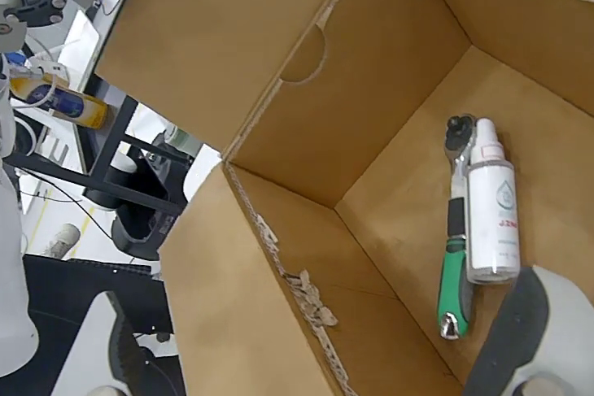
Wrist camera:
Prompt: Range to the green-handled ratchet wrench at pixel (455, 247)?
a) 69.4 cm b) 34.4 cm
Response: b) 34.4 cm

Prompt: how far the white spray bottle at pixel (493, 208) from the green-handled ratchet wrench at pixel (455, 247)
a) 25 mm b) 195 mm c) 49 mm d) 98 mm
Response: c) 49 mm

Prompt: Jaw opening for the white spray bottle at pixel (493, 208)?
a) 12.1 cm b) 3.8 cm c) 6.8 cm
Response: b) 3.8 cm

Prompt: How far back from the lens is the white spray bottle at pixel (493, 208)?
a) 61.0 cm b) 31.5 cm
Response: b) 31.5 cm

